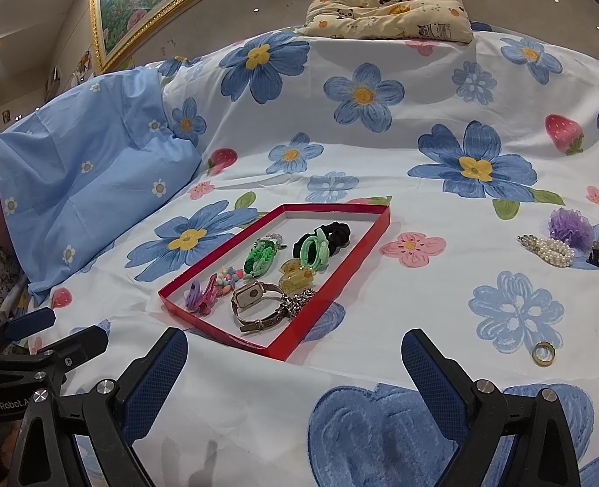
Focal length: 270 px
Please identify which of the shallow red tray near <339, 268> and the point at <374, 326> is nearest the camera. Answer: the point at <374, 326>
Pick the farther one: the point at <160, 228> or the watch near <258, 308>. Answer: the point at <160, 228>
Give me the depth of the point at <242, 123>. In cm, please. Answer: 68.0 centimetres
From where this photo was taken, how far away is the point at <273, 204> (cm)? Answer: 55.0 centimetres
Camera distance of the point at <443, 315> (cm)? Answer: 21.7 centimetres
